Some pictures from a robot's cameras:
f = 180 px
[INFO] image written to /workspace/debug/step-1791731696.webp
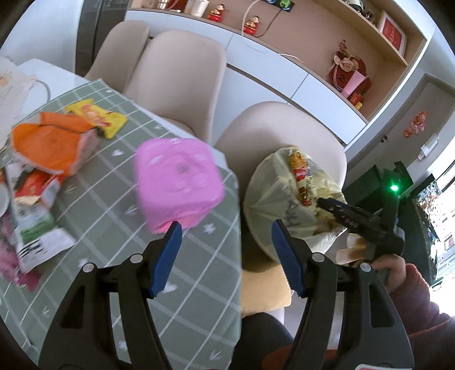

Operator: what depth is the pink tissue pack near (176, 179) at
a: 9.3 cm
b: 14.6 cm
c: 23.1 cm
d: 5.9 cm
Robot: b: 14.6 cm
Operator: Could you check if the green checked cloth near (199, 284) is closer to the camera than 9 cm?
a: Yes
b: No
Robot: b: No
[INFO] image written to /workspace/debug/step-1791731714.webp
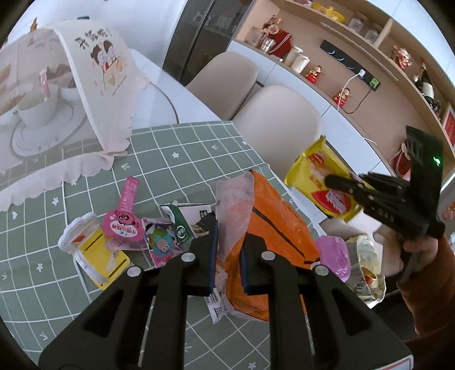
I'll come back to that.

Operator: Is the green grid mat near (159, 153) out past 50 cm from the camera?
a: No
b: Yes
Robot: a: No
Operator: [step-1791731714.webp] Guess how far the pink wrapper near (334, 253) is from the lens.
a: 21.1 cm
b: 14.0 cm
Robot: a: 21.1 cm
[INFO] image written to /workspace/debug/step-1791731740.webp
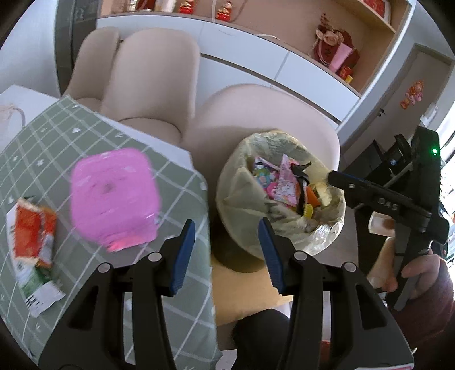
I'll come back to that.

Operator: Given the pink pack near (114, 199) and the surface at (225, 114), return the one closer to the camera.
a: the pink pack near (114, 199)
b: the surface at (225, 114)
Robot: a: the pink pack near (114, 199)
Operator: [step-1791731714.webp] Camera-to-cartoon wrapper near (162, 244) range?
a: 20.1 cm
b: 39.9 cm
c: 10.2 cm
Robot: a: 20.1 cm
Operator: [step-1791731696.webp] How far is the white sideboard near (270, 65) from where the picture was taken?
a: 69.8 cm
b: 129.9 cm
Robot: a: 69.8 cm
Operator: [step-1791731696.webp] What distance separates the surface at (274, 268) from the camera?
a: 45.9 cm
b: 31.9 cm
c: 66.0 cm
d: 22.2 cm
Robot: a: 45.9 cm
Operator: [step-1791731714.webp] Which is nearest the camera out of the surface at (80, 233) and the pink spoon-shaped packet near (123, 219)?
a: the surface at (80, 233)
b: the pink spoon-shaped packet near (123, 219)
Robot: a: the surface at (80, 233)
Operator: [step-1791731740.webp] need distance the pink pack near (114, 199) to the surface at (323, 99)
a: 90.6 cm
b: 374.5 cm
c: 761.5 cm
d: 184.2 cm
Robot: a: 90.6 cm
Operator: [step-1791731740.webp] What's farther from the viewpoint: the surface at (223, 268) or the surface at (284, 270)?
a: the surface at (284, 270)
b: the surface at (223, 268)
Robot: b: the surface at (223, 268)
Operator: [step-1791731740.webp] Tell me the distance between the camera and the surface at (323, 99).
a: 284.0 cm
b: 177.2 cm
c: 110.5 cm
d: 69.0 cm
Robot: d: 69.0 cm
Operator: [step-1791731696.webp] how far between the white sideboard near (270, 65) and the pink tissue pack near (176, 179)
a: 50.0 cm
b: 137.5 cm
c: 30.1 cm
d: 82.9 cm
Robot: d: 82.9 cm
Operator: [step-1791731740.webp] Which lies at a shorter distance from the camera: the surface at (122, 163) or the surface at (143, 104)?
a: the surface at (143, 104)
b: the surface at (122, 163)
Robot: b: the surface at (122, 163)
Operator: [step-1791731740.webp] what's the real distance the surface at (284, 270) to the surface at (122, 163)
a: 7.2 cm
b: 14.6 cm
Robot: b: 14.6 cm
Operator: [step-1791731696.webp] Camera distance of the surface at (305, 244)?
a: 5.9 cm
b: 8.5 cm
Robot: b: 8.5 cm
